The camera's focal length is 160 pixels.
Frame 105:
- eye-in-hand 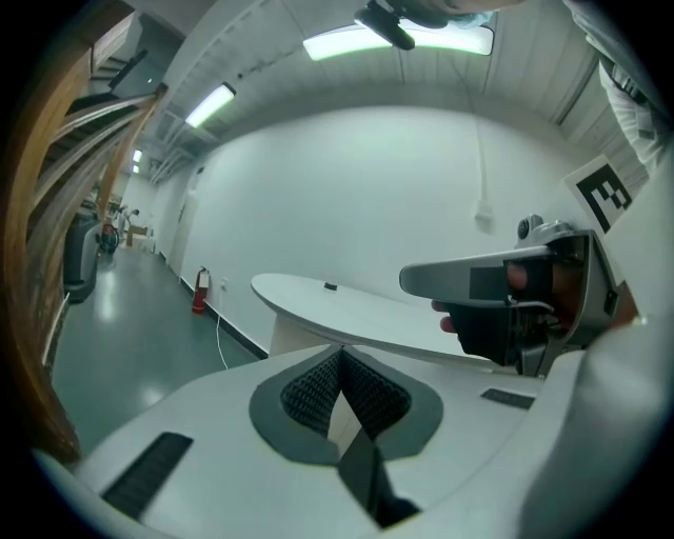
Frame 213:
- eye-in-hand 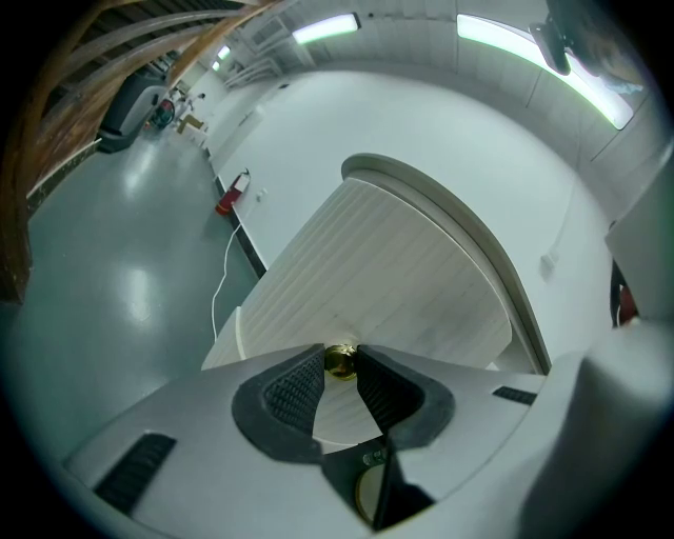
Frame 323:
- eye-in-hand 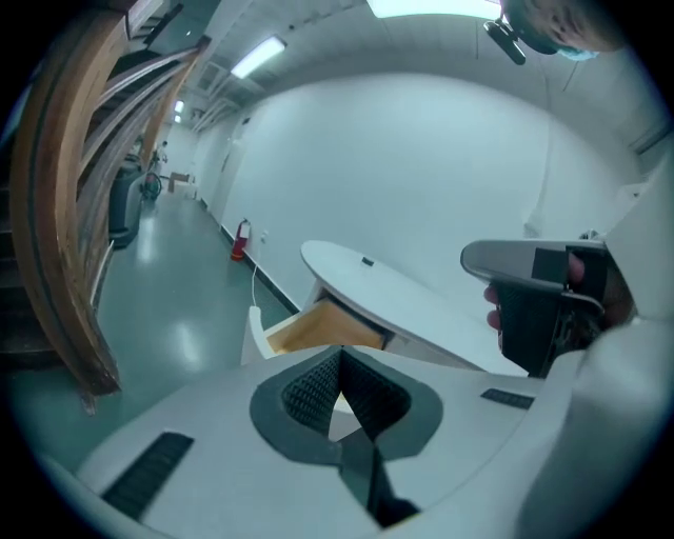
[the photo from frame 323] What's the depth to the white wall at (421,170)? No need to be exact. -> Approximately 733 mm.
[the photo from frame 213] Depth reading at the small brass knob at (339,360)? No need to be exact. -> Approximately 103 mm.
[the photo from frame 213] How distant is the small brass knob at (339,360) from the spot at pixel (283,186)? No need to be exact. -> Approximately 1263 mm.
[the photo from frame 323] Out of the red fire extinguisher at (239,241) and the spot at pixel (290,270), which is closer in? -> The spot at pixel (290,270).
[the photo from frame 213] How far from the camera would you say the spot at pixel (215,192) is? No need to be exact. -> Approximately 1419 mm.
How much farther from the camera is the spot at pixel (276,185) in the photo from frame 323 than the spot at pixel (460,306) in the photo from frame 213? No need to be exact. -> 1229 mm.
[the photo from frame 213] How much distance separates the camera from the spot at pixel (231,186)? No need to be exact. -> Approximately 1137 mm.
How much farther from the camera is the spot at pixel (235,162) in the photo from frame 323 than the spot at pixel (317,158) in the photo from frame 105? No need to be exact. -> 806 mm.
